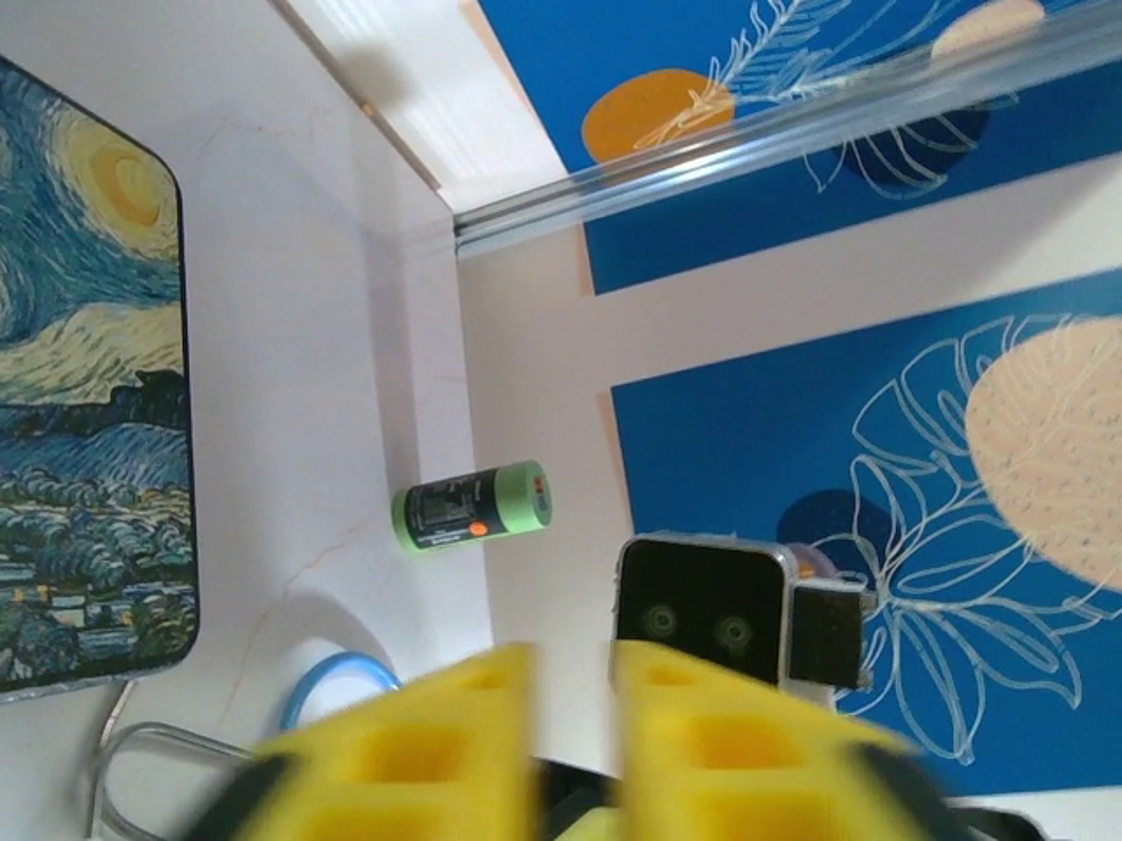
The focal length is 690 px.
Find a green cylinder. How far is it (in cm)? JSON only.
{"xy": [474, 505], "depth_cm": 48.8}
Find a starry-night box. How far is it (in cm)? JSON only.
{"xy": [78, 402], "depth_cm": 19.4}
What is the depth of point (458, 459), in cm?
64.0
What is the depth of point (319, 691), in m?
0.386
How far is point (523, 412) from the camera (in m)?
0.769
